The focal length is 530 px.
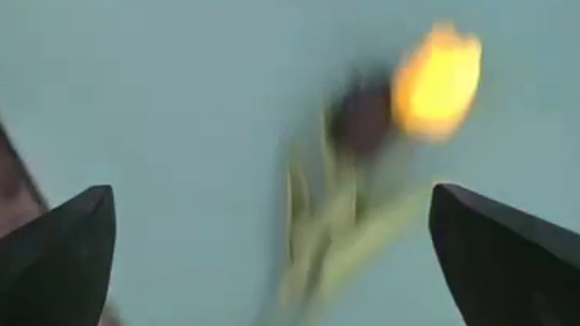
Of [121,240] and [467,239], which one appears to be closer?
[467,239]

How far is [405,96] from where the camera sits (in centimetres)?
27.8

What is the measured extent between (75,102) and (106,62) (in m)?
0.047

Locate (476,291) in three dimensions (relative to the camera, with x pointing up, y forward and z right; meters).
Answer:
(-0.022, 0.096, 0.032)

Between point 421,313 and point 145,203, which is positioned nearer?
point 421,313

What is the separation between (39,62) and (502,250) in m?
0.398

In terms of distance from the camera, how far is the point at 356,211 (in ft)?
1.043

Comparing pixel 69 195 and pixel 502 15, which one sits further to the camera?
pixel 69 195

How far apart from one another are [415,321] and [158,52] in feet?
0.763

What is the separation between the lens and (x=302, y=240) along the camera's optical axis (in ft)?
1.100

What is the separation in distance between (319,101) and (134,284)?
0.700 ft

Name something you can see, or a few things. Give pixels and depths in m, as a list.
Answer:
- dark flower (363, 114): 0.295 m
- yellow flower (436, 81): 0.265 m

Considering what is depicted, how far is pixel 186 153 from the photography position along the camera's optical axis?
35.8 cm

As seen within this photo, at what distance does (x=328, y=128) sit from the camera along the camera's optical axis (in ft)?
1.025

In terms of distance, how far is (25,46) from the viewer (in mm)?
400

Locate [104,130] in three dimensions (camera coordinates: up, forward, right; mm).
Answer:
(24, 385, -140)

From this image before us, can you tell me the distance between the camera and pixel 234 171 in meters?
0.347

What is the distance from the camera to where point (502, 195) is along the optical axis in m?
0.284
